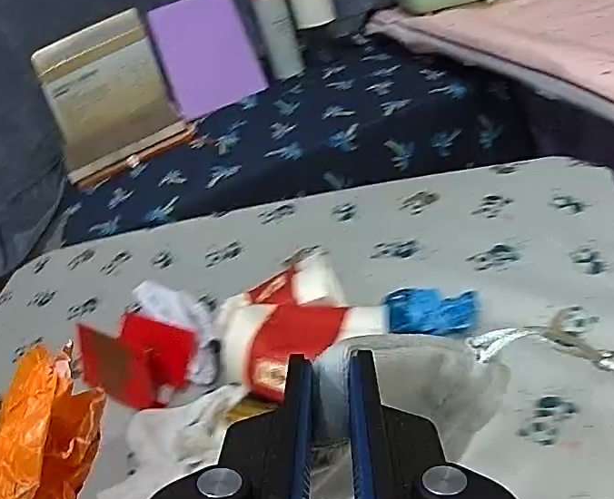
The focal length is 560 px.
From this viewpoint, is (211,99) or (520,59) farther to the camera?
(211,99)

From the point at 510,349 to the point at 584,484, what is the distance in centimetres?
10.8

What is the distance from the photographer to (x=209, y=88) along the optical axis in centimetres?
97.0

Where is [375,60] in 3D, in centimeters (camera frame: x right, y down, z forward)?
(12.3, -34.5, 98.4)

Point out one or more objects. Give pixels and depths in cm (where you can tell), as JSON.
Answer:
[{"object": "red box", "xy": [155, 348], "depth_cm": 39.2}, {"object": "blue wrapper", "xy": [434, 310], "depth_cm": 35.7}, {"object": "red-and-white wrapper", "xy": [302, 324], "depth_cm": 33.1}, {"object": "pale grey face mask", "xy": [439, 378]}, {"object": "silver wrapper", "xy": [502, 337]}]

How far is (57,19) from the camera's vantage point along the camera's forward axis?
0.872 metres

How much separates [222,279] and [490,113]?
53.1 cm

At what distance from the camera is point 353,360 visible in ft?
0.384

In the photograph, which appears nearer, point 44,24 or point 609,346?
point 609,346

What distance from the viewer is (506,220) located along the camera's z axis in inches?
17.50

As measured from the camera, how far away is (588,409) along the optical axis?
28.0cm

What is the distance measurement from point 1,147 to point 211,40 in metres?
0.430

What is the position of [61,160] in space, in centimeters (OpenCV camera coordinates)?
(-45.5, -16.2, 96.5)

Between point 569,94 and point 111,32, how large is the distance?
0.753m

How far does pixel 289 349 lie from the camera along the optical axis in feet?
1.023

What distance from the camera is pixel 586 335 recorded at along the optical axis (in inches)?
12.73

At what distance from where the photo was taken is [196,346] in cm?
39.5

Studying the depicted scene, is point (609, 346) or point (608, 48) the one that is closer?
point (609, 346)
